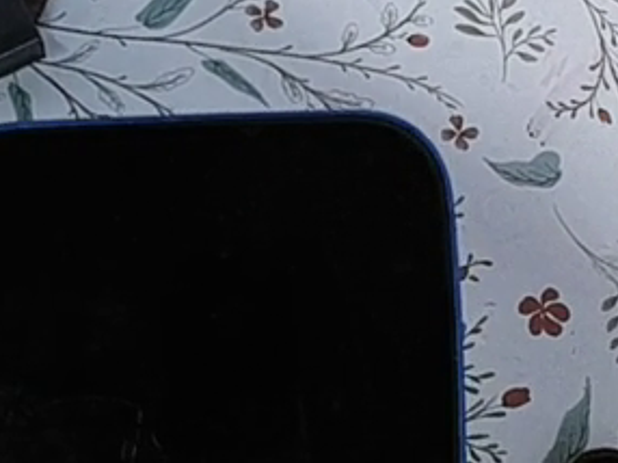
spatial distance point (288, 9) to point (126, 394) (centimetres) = 20.4
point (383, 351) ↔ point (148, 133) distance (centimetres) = 4.2
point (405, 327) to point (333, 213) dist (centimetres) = 1.8
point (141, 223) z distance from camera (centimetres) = 9.3
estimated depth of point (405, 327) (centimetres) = 9.7
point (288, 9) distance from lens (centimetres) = 26.5
